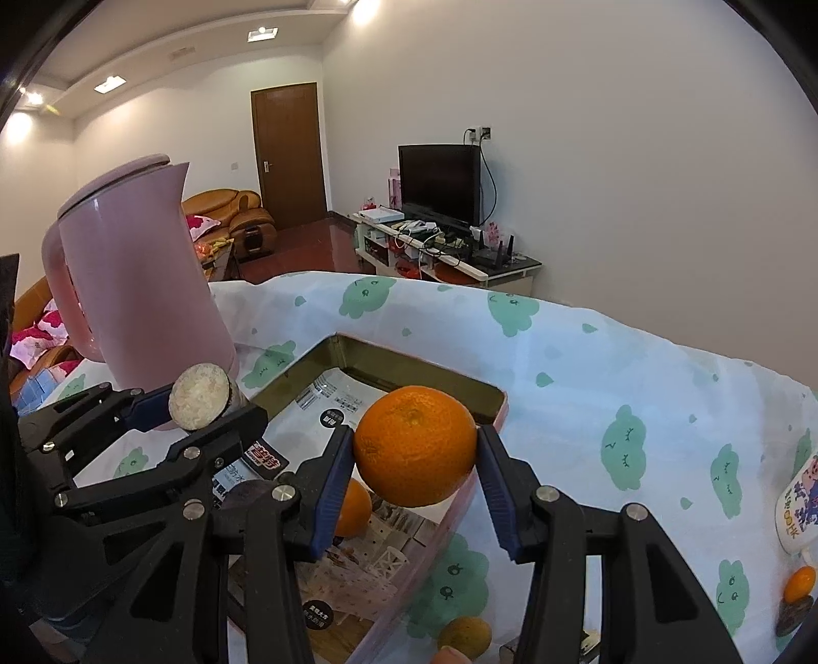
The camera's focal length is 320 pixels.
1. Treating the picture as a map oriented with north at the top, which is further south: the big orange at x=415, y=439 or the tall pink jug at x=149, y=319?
the big orange
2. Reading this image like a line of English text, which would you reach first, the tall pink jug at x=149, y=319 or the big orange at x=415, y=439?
the tall pink jug
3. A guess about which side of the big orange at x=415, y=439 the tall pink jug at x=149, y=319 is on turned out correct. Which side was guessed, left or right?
left
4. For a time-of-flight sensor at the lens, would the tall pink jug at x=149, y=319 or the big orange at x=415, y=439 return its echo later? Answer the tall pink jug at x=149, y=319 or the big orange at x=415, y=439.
the tall pink jug
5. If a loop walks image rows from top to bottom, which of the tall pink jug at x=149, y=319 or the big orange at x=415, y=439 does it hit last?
the big orange
